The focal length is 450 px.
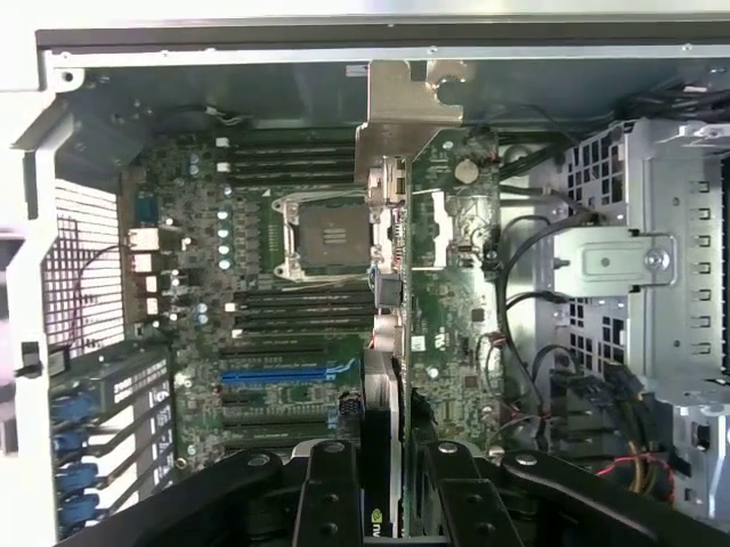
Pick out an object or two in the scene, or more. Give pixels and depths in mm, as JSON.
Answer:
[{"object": "gpu", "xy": [381, 388], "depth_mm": 140}, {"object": "motherboard", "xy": [456, 342], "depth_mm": 388}]

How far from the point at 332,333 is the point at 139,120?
0.217 m

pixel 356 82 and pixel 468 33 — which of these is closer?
pixel 468 33

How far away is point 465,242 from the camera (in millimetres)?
384

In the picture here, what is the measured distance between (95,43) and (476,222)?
290 millimetres

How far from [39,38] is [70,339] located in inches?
6.44

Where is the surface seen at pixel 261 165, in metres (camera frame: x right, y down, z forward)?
(-0.085, -0.094, 0.375)

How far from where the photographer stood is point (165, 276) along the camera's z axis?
0.374 m

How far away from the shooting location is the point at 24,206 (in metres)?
0.242

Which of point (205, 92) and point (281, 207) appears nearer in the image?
point (205, 92)

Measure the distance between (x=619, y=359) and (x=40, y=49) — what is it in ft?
1.326

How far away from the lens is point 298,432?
387mm

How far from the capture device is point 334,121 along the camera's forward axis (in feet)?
1.199

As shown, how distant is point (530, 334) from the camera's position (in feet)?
1.327

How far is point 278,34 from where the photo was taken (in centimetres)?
22.8

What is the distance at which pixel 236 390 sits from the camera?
38.3cm

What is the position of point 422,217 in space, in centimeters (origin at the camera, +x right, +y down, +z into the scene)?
(5.0, -5.3, 38.3)

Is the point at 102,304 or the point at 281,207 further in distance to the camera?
the point at 281,207
